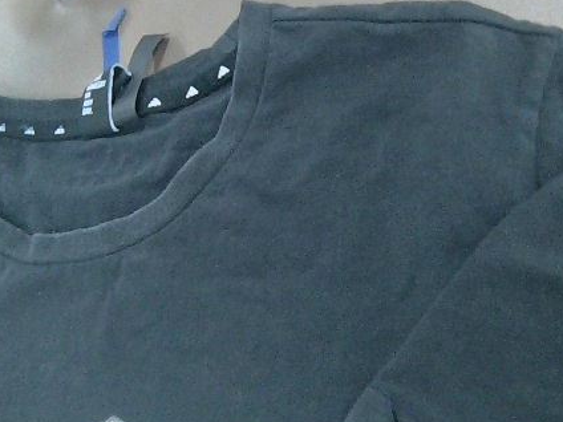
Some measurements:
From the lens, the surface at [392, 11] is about 28 cm away.
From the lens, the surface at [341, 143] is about 28 cm away.
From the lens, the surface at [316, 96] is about 29 cm away.
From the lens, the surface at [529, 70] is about 26 cm away.
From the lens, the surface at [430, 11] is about 28 cm away.
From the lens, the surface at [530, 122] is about 25 cm away.
